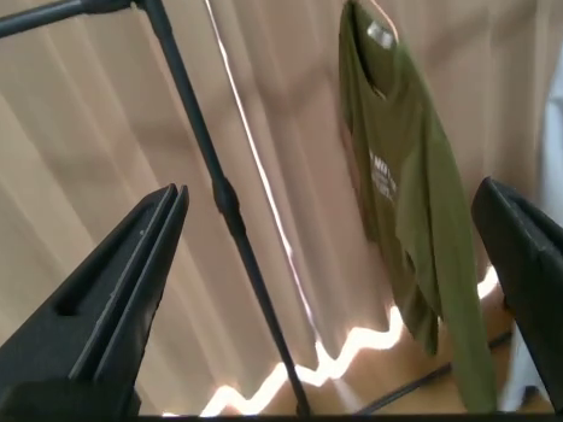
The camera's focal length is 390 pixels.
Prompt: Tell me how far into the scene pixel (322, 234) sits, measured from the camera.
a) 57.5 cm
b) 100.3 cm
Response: b

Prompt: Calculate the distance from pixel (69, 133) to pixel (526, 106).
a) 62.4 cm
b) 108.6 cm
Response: b

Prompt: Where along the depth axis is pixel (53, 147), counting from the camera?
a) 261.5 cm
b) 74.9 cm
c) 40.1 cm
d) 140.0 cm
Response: b

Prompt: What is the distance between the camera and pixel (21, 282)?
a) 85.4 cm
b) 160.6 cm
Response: a

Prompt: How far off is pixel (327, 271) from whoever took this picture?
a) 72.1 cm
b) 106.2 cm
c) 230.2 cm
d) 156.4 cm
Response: b

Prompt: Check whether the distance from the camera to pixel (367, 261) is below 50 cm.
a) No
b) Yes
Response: a

